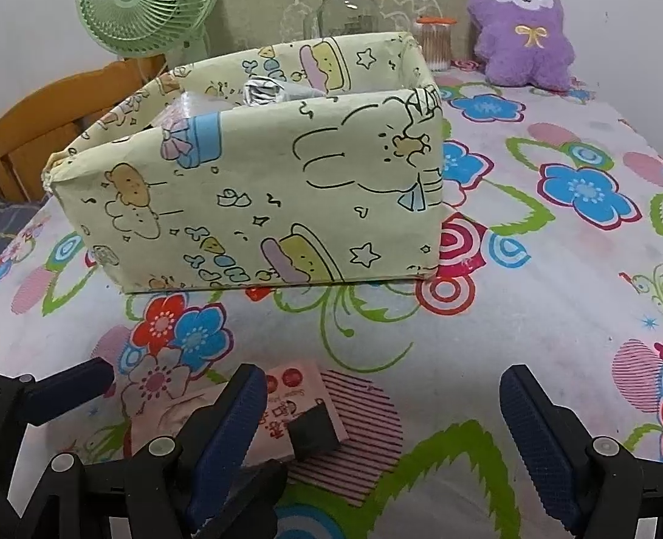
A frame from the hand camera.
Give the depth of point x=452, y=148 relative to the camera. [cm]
28.1 centimeters
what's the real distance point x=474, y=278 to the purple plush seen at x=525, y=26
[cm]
39.0 centimeters
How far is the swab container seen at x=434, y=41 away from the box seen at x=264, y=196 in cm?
43.1 centimeters
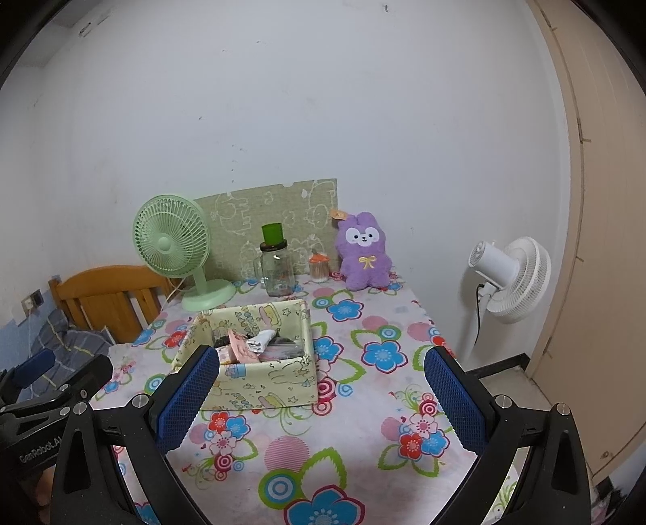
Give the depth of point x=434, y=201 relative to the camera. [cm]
70.1 centimeters
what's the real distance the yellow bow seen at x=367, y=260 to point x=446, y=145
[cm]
46.0 centimeters
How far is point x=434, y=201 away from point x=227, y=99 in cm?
70.7 centimeters
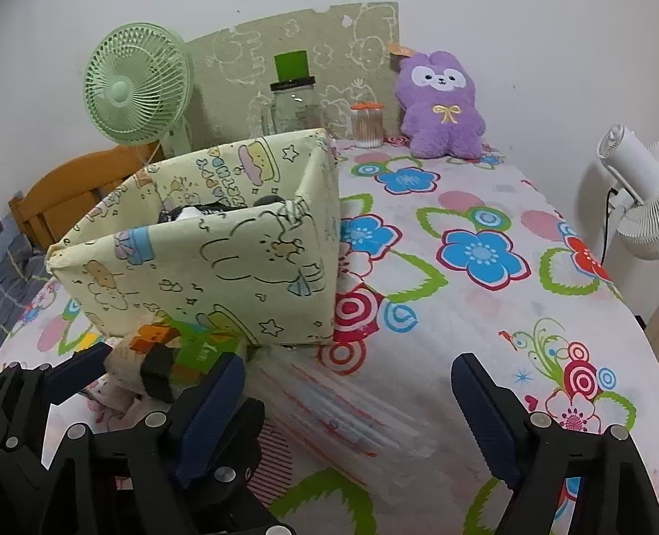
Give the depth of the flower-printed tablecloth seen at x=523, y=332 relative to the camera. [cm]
16.5 centimeters
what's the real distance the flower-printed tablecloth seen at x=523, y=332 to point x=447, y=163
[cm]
31.3 centimeters
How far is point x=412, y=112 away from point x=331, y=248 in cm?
35.7 centimeters
